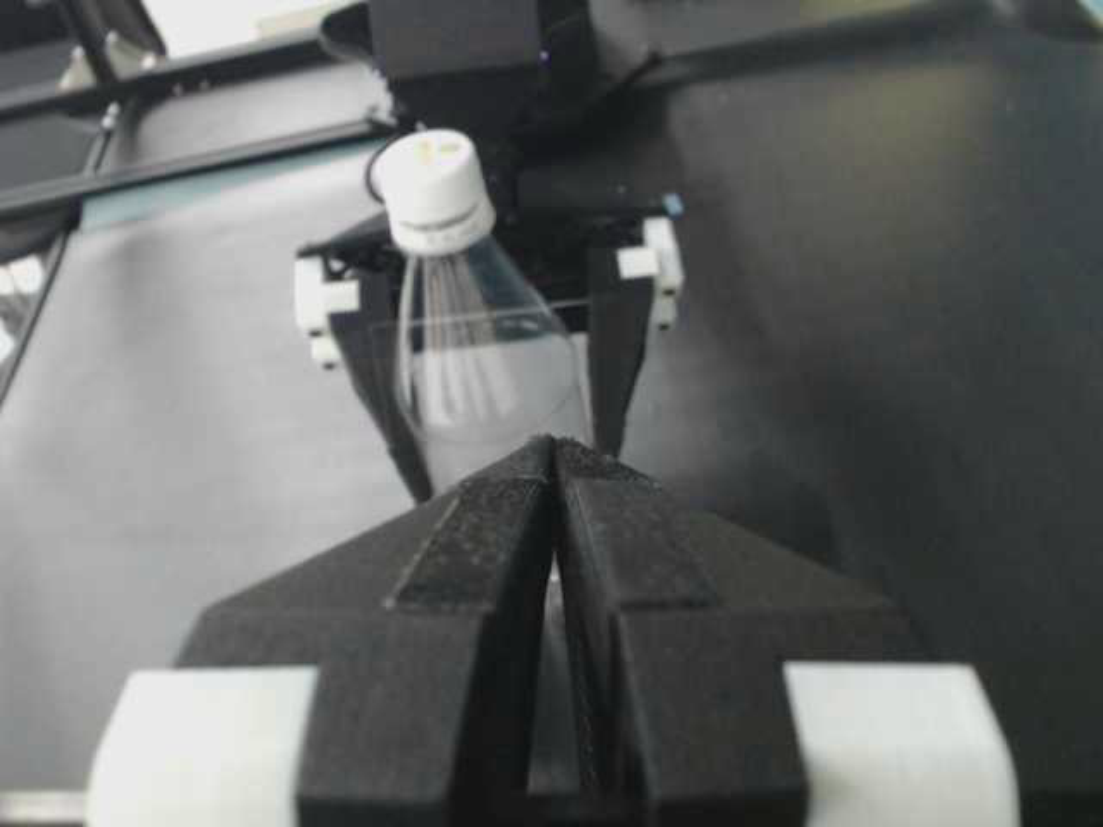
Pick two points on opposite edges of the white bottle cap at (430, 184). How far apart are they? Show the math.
Physical span: about 3.7 cm
Opposite edges: (415, 133), (452, 252)
Apparent span = sqrt((452 - 415)^2 + (252 - 133)^2) = 125 px
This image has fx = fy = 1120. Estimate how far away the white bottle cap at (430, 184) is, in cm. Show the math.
Depth = focal length * physical span / apparent span = 1120 * 3.7 / 125 = 33.2 cm
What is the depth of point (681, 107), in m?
0.751
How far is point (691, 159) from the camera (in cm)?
69.9
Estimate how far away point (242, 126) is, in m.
0.889
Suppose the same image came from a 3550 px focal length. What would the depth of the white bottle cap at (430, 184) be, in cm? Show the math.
Depth = focal length * physical span / apparent span = 3550 * 3.7 / 125 = 105.1 cm
